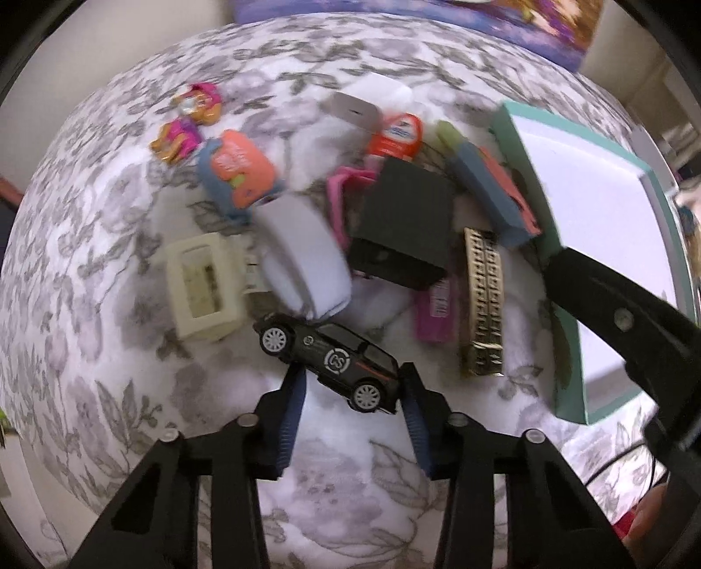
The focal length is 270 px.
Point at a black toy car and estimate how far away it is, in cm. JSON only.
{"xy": [349, 364], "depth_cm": 10.2}
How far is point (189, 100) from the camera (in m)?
0.14
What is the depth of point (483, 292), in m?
0.12
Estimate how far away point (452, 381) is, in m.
0.13
